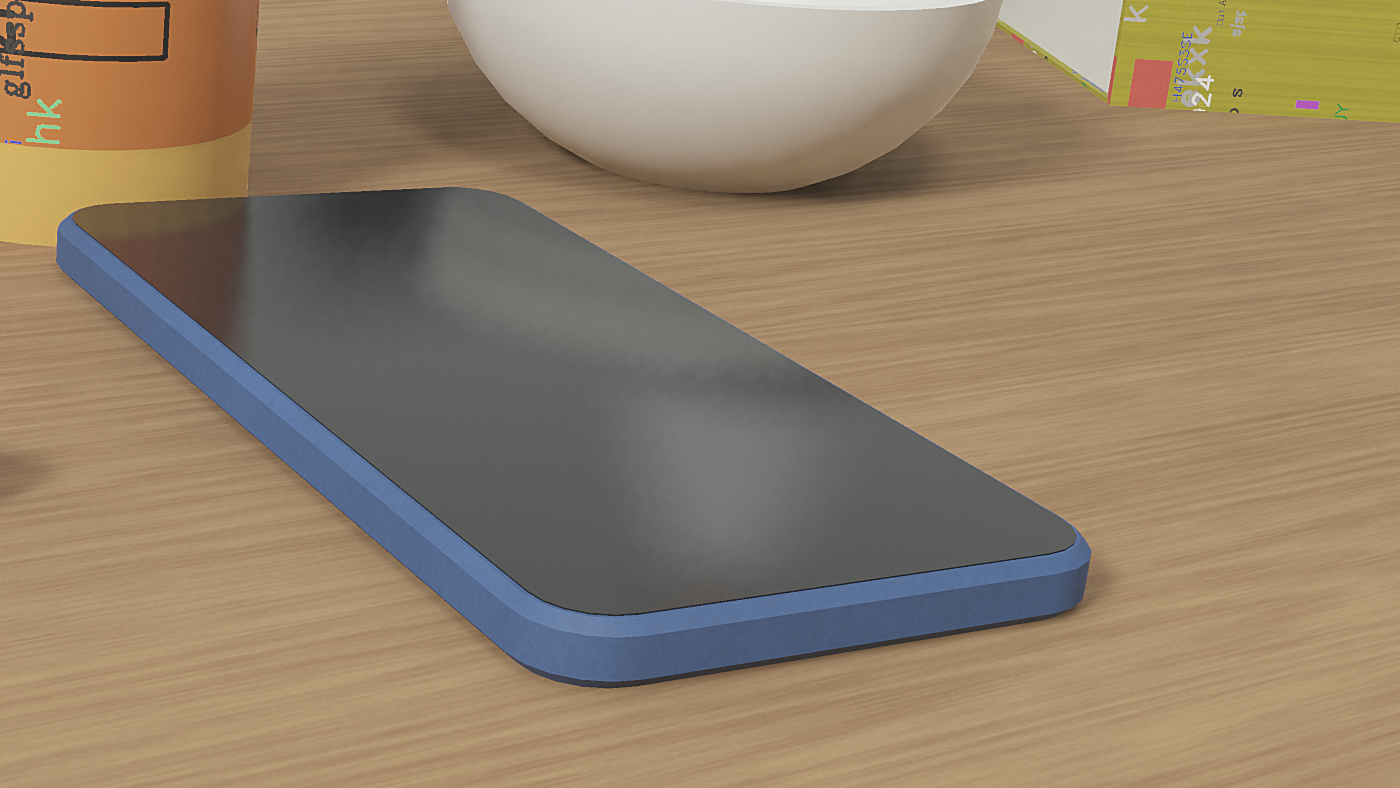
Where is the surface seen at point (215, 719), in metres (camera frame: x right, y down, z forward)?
(-0.047, 0.032, 0.272)

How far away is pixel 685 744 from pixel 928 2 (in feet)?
0.875

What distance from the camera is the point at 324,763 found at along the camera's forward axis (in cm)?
26.6

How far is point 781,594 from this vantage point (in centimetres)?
29.7

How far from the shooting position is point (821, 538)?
1.026ft

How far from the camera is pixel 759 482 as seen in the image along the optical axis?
32.7 centimetres

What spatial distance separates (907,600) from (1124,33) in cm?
30.4

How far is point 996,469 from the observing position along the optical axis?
36.5cm

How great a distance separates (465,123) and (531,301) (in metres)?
0.133

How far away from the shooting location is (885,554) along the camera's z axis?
0.310 meters

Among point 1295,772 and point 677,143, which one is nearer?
point 1295,772

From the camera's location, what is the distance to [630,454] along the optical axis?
1.087 ft

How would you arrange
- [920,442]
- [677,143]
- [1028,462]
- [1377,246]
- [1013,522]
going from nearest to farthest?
[1013,522] < [920,442] < [1028,462] < [677,143] < [1377,246]

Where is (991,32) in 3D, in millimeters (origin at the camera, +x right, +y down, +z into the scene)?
(51, -63, 483)

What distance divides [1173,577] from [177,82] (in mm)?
169

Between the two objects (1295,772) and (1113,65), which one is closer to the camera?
(1295,772)

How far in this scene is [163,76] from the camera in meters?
0.409

